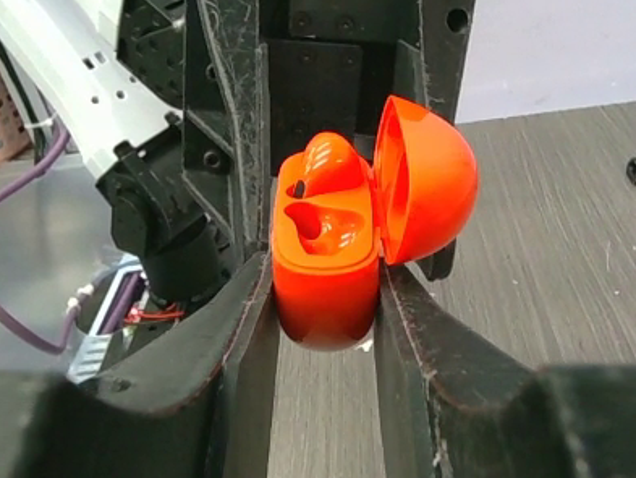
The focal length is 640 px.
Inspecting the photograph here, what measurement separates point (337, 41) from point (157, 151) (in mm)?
263

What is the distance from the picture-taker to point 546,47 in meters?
0.71

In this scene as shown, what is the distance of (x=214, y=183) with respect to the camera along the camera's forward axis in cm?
21.2

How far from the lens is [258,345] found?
0.338 feet

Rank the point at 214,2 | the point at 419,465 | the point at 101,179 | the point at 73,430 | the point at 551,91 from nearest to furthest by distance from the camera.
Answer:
the point at 73,430
the point at 419,465
the point at 214,2
the point at 101,179
the point at 551,91

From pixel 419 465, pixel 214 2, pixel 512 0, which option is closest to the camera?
pixel 419 465

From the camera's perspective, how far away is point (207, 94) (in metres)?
0.21

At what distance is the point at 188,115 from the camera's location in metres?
0.21

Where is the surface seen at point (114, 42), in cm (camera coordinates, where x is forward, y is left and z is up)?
(35.4, 11.5, 11.1)

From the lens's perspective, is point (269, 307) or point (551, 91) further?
point (551, 91)

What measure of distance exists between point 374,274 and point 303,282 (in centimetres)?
1.4

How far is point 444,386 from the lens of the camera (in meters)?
0.07

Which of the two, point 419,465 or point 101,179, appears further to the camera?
point 101,179

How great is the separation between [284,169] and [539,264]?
16.03 inches

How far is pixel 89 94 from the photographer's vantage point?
429mm

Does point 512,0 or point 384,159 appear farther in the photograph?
point 512,0

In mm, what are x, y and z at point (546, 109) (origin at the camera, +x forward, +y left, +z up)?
(752, -277, 157)

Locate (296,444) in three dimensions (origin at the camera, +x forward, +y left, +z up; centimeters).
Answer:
(41.3, 1.3, -12.9)

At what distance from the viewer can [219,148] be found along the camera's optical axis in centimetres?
21.5

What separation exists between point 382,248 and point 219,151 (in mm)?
108

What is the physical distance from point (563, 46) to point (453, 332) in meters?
0.70

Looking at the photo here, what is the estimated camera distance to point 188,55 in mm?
199

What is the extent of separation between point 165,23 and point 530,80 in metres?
0.53
